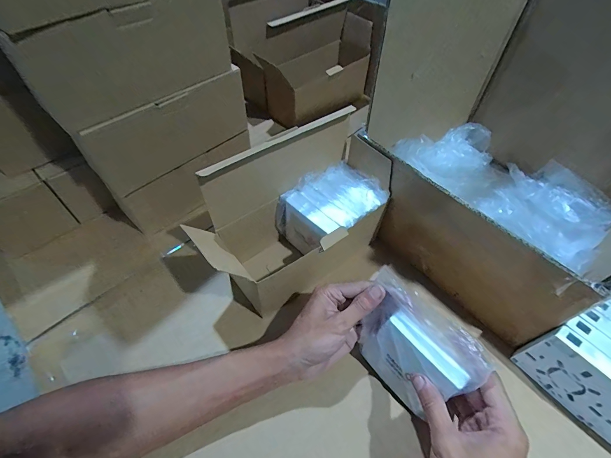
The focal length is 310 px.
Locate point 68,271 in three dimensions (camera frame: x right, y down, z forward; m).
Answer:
(-0.329, 0.059, 0.433)

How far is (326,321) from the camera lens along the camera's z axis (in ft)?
1.055

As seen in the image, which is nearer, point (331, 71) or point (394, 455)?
point (394, 455)

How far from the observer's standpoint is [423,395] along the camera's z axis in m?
0.295

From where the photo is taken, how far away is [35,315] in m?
0.401

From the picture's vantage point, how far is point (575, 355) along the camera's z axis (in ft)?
1.032

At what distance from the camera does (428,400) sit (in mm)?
290

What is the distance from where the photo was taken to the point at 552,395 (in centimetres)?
35.9

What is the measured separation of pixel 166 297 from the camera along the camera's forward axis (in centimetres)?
42.3

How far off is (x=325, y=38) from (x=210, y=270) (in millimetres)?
542

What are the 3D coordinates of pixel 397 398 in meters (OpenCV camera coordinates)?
(0.103, 0.189, 0.348)

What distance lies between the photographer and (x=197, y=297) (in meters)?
0.424

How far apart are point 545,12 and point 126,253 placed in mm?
682

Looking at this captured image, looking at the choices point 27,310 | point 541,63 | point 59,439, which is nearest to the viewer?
point 59,439

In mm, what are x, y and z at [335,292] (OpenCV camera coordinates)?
(34, 71, 346)

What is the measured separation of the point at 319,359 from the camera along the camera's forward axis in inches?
12.43

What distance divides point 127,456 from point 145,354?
0.114 metres

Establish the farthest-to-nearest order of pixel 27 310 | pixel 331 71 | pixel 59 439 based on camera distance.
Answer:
pixel 331 71 > pixel 27 310 > pixel 59 439

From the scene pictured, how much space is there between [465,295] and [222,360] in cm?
31.4

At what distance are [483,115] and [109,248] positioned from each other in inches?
25.96

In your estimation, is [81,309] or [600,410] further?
[81,309]

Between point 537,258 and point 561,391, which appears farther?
point 561,391

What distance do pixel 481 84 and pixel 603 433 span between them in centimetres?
49.8
